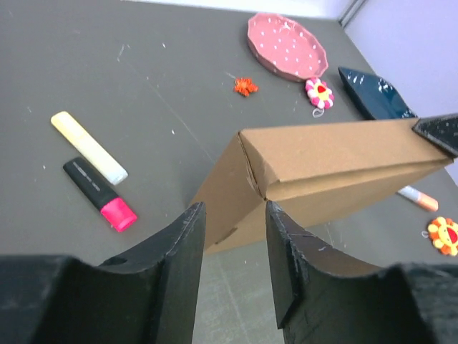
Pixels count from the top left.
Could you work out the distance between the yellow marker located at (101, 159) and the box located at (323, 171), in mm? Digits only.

268

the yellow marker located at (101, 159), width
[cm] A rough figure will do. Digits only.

2

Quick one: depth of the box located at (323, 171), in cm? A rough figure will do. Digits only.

20

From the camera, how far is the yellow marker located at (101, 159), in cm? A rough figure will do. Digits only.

34

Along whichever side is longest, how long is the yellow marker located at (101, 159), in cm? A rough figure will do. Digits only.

12

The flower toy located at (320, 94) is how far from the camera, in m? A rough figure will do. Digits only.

0.56

